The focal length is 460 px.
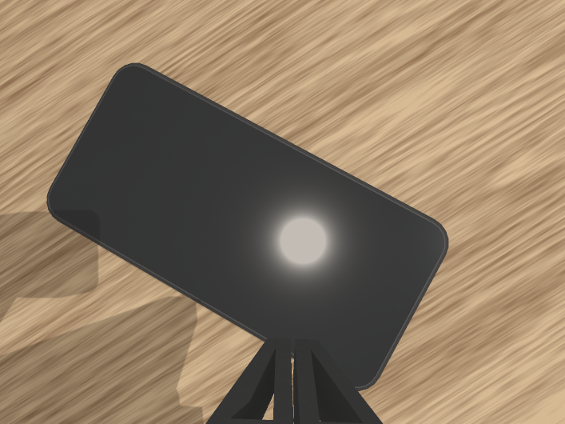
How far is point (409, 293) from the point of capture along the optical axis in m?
0.170

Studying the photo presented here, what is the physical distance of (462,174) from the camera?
0.180 metres

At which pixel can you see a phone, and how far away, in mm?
[247, 222], 177 mm

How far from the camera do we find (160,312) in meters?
0.185

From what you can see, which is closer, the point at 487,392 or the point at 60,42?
the point at 487,392

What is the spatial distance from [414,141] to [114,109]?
0.391 ft

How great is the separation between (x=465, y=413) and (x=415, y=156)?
99 millimetres

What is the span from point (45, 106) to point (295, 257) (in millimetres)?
123

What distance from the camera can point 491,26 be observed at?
184 mm

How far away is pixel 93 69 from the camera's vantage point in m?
0.194

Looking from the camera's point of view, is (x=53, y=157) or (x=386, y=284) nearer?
(x=386, y=284)

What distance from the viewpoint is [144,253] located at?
17.9cm

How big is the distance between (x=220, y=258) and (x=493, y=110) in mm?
121

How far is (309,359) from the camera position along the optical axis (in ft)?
0.266

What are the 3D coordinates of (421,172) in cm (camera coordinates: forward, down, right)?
(18.1, -1.6, 5.5)

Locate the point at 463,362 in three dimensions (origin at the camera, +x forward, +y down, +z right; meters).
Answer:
(0.175, 0.057, 0.069)

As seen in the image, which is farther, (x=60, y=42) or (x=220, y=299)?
(x=60, y=42)

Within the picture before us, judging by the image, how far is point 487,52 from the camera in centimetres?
18.3
